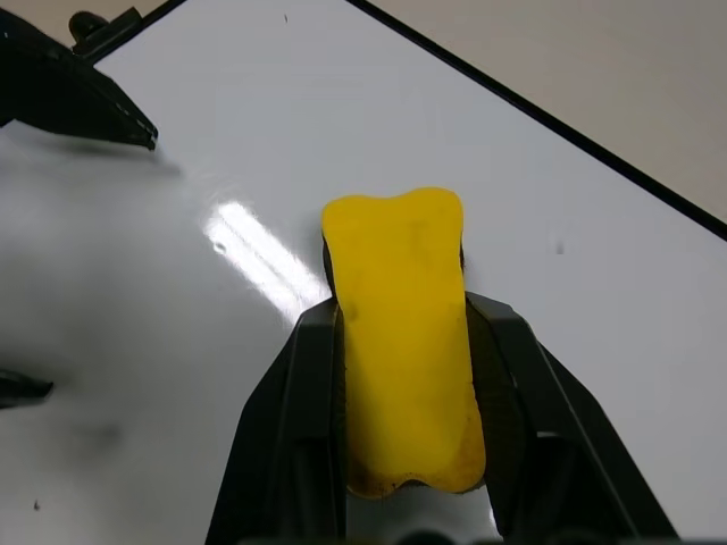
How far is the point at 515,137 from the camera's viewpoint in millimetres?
136

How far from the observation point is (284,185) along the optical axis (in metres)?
0.136

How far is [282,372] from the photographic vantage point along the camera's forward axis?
74 mm

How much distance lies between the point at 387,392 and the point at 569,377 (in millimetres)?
33

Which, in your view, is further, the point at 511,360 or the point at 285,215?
the point at 285,215

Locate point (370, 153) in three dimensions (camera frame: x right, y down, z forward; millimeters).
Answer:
(4, -36, 136)

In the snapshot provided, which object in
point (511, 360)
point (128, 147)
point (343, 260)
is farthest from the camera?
point (128, 147)

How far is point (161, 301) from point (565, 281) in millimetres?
111

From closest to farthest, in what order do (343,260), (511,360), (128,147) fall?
(511,360) → (343,260) → (128,147)

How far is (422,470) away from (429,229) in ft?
0.172

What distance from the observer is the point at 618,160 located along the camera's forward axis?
0.442ft

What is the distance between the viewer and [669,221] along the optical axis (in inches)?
4.93

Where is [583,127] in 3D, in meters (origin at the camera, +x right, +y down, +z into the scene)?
(0.072, -0.046, 0.141)

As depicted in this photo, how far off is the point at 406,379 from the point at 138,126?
0.341ft

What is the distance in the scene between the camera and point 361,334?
0.094 metres

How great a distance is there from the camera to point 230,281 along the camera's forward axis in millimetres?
126

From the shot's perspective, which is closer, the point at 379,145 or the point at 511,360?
the point at 511,360

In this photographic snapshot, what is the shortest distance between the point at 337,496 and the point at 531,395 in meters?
0.033

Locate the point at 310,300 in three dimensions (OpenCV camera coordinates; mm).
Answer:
(-13, 8, 123)

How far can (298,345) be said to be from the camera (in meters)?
0.077

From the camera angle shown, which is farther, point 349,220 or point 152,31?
point 152,31

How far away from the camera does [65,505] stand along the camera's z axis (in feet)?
0.340
